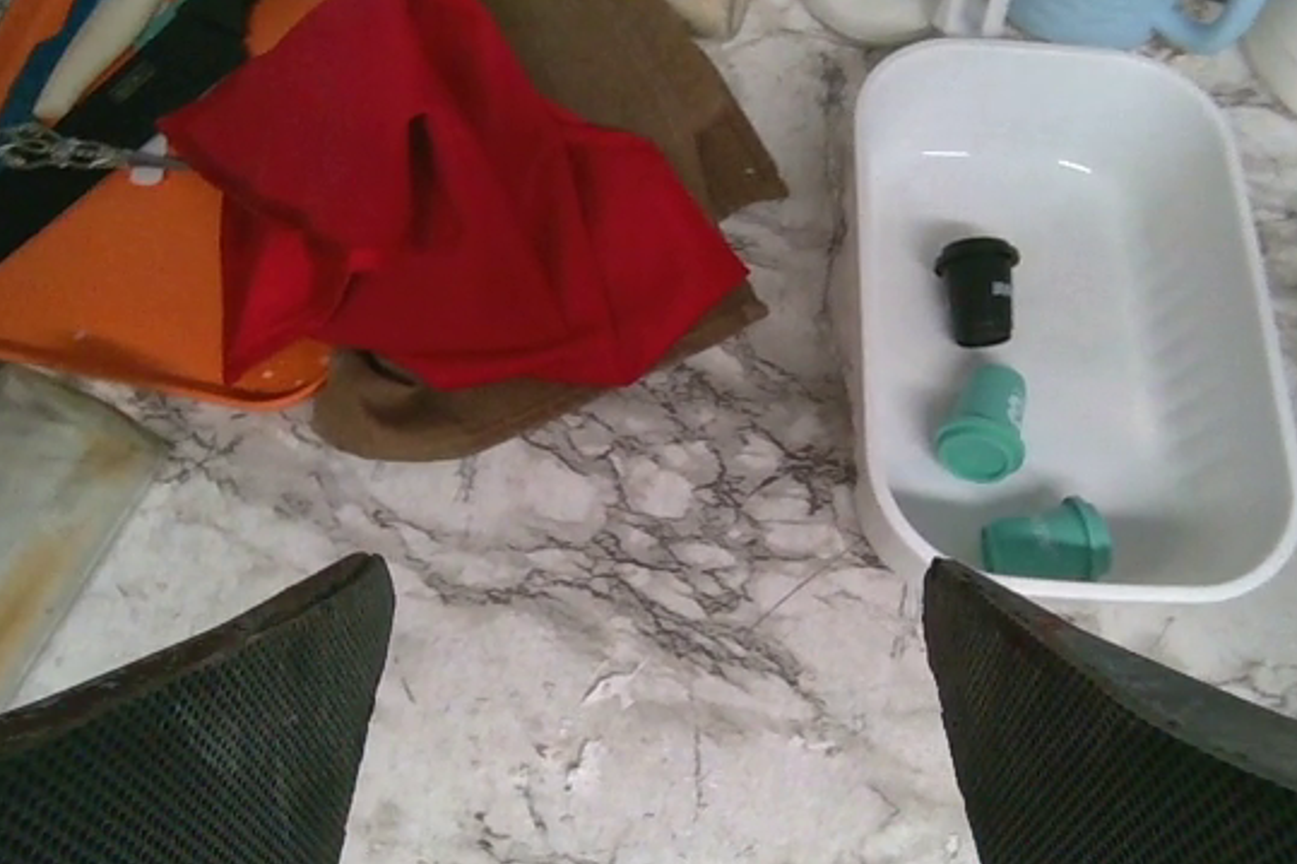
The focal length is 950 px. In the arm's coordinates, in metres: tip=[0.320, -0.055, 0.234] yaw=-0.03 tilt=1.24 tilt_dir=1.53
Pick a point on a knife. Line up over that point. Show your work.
Knife: at (186, 63)
Spot straight below the gripper: (619, 722)
Error right in the image ≈ -0.217 m
Error up in the image ≈ 0.307 m
Image right, in the arm's axes = (cos(yaw), sin(yaw)) = (cos(-0.03), sin(-0.03)) = (1.000, -0.030)
Image up, in the arm's axes = (-sin(yaw), cos(yaw)) = (0.030, 1.000)
Move = error right · image right + error up · image up = -0.217 · (1.000, -0.030) + 0.307 · (0.030, 1.000) = (-0.208, 0.314) m
New position = tip + move = (0.320, -0.055) + (-0.208, 0.314) = (0.112, 0.259) m
Distance to move = √((-0.208)² + 0.314²) = 0.377 m
Lined up already (within 0.02 m)? 0.377 ≥ 0.02, so no
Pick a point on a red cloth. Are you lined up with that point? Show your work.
Red cloth: at (475, 198)
Spot straight below the gripper: (619, 722)
Error right in the image ≈ -0.049 m
Error up in the image ≈ 0.149 m
Image right, in the arm's axes = (cos(yaw), sin(yaw)) = (cos(-0.03), sin(-0.03)) = (1.000, -0.030)
Image up, in the arm's axes = (-sin(yaw), cos(yaw)) = (0.030, 1.000)
Move = error right · image right + error up · image up = -0.049 · (1.000, -0.030) + 0.149 · (0.030, 1.000) = (-0.045, 0.150) m
New position = tip + move = (0.320, -0.055) + (-0.045, 0.150) = (0.275, 0.095) m
Distance to move = √((-0.045)² + 0.150²) = 0.157 m
Lined up (within 0.02 m)? 0.157 ≥ 0.02, so no
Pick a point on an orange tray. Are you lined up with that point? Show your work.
Orange tray: at (51, 299)
Spot straight below the gripper: (619, 722)
Error right in the image ≈ -0.255 m
Error up in the image ≈ 0.178 m
Image right, in the arm's axes = (cos(yaw), sin(yaw)) = (cos(-0.03), sin(-0.03)) = (1.000, -0.030)
Image up, in the arm's axes = (-sin(yaw), cos(yaw)) = (0.030, 1.000)
Move = error right · image right + error up · image up = -0.255 · (1.000, -0.030) + 0.178 · (0.030, 1.000) = (-0.250, 0.186) m
New position = tip + move = (0.320, -0.055) + (-0.250, 0.186) = (0.070, 0.131) m
Distance to move = √((-0.250)² + 0.186²) = 0.312 m
Lined up (within 0.02 m)? 0.312 ≥ 0.02, so no
